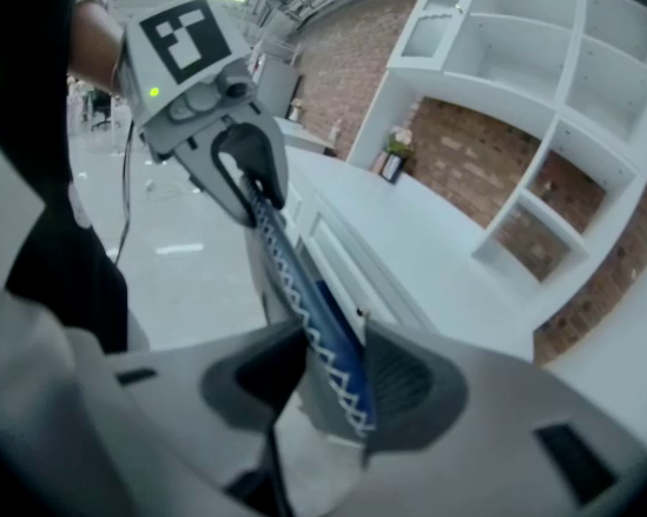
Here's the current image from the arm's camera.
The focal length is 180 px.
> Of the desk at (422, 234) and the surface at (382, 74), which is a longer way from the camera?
the surface at (382, 74)
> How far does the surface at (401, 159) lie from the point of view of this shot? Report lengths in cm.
75.3 centimetres
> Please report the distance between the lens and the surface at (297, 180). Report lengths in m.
0.517 metres
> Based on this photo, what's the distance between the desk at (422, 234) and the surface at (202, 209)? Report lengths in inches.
60.4 inches
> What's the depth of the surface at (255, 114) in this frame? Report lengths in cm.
12.5 centimetres
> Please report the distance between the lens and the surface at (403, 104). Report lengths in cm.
64.6 centimetres
